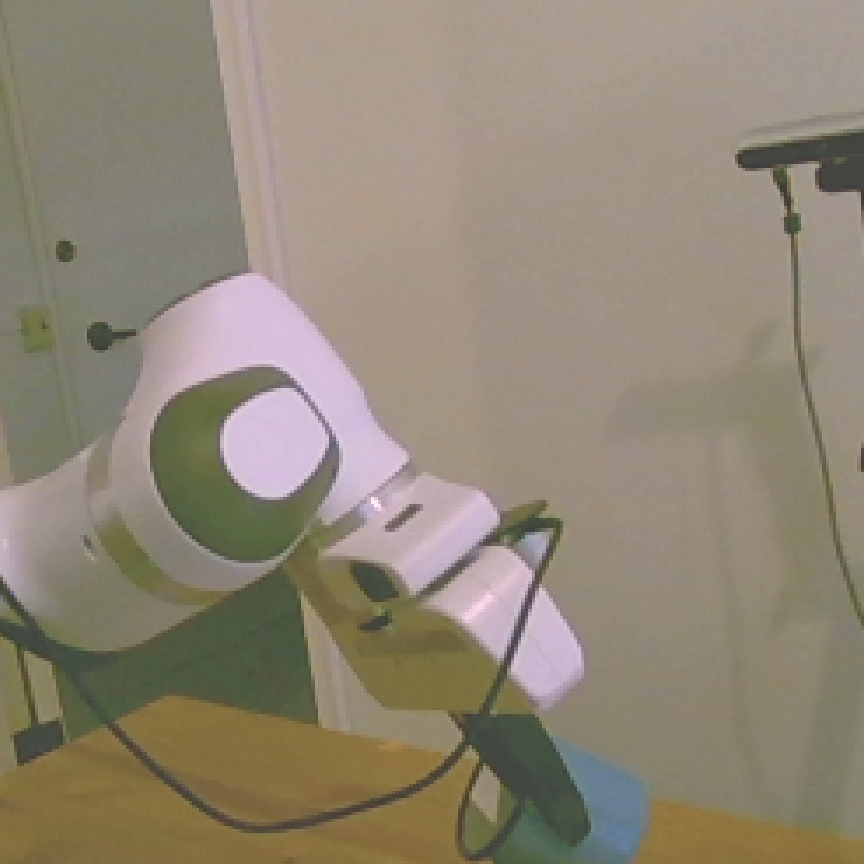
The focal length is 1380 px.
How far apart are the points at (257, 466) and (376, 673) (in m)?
0.216
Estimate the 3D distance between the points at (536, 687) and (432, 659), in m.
0.083
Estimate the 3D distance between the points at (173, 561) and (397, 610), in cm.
12.5
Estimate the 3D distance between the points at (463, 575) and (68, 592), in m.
0.186
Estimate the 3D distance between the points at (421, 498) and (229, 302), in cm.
13.4
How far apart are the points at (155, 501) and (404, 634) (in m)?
0.185
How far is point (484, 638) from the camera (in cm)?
63.7
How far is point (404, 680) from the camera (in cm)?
75.8
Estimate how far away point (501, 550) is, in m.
0.655
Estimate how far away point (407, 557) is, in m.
0.641
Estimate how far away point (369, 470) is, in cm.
68.2
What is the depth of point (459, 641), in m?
0.674
